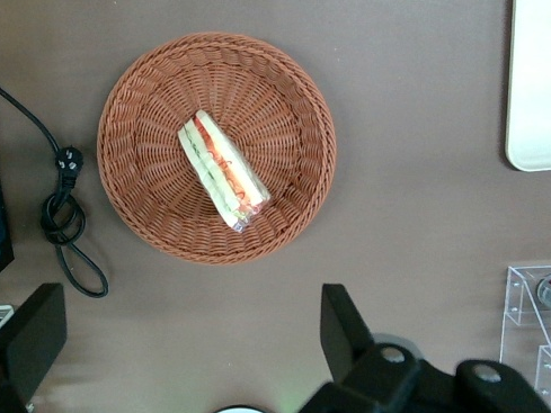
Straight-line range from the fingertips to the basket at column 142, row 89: 16in.
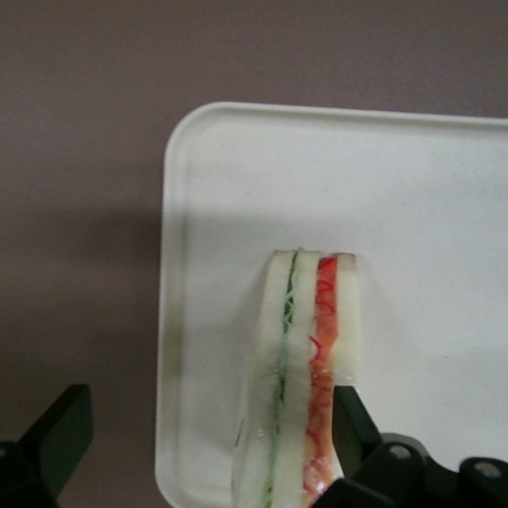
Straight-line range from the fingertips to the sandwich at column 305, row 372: 2in.
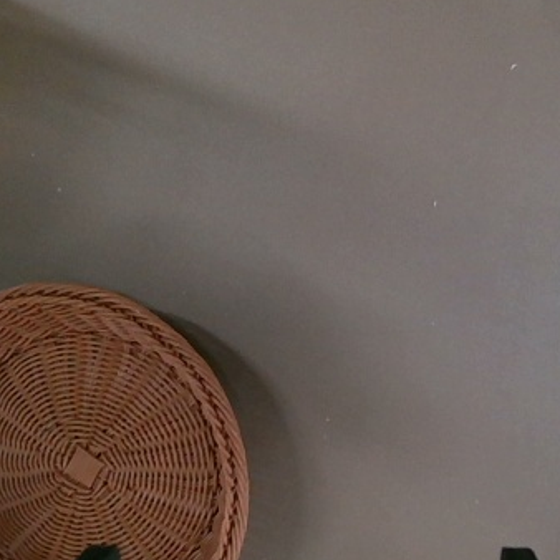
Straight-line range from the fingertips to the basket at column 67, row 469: 17in.
